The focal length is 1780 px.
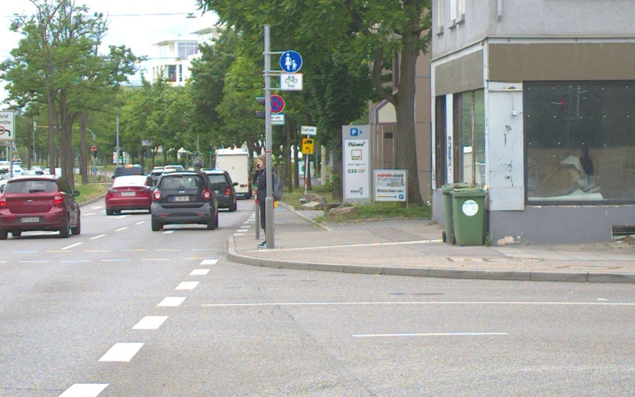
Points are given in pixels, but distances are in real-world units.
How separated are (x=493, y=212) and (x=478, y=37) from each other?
19.2 ft

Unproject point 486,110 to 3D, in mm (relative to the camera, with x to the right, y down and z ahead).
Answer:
(3286, -1711, 34572)

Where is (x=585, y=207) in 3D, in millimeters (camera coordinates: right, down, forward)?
(4694, 158, 31187)

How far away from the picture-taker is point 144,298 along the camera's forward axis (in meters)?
21.8

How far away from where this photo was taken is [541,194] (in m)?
31.2

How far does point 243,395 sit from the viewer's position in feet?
40.0

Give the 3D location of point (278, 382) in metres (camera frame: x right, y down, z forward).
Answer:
(-0.29, 1.33, 12.99)

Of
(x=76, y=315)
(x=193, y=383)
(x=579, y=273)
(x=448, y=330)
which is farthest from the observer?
(x=579, y=273)

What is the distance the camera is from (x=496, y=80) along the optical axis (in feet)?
107

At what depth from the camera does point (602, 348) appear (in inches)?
638

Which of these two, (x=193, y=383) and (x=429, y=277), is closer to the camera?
(x=193, y=383)

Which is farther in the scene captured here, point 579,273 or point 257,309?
point 579,273

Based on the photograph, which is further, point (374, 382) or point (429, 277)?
point (429, 277)

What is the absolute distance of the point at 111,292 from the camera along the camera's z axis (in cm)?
2269

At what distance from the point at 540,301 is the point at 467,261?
5.66m

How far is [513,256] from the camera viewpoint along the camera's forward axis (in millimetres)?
27958

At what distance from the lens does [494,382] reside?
1333 centimetres

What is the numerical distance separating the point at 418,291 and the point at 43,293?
186 inches

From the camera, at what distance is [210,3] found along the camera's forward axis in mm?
50463

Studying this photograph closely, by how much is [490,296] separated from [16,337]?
23.2 feet

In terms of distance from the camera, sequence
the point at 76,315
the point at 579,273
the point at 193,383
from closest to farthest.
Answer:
the point at 193,383 < the point at 76,315 < the point at 579,273

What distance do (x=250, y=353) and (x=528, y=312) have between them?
5.45 meters

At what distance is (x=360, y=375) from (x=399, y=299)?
305 inches
